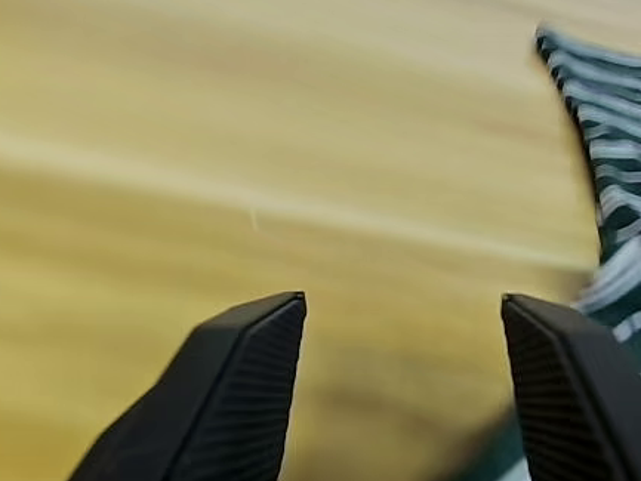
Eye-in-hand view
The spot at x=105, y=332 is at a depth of 0.129 meters.
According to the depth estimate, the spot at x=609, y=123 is 0.224 meters from the camera.
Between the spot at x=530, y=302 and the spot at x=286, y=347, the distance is 0.051 meters.
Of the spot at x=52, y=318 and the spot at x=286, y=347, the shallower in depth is the spot at x=286, y=347.
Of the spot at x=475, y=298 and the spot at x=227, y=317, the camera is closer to the spot at x=227, y=317.
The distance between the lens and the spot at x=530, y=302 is 0.086 meters.
